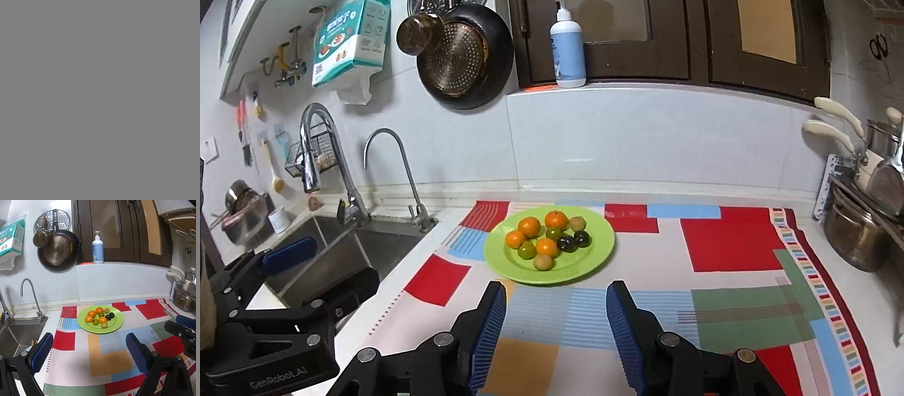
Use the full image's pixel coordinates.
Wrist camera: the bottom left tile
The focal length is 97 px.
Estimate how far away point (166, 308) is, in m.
0.485
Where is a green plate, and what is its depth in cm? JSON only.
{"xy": [116, 326], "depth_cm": 38.4}
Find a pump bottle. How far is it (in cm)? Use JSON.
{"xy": [98, 249], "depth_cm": 43.2}
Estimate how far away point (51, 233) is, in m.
0.328
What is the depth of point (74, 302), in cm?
54.9
